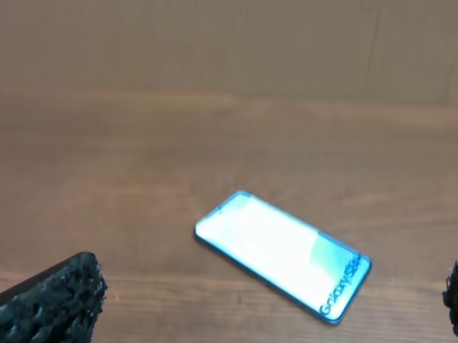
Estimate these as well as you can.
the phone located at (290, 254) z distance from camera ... 13 in.
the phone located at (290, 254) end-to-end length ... 6 in.
